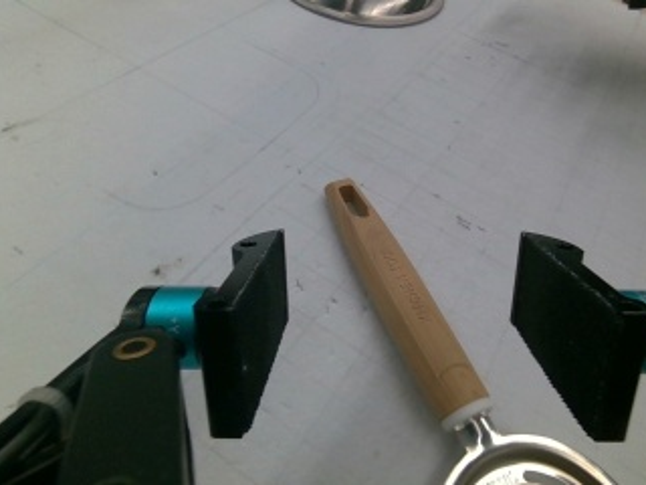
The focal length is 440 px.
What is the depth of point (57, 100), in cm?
23.4
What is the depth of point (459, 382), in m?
0.15
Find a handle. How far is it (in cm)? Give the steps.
Position in the image: (400, 294)
Opposite edges: (379, 315), (427, 287)
Apparent size = √((427 − 379)² + (315 − 287)²) = 56 px
True size ≈ 2.3 cm
Distance from the camera = focal length × true size / apparent size = 440 × 2.3 / 56 = 18.1 cm
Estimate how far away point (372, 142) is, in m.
0.25
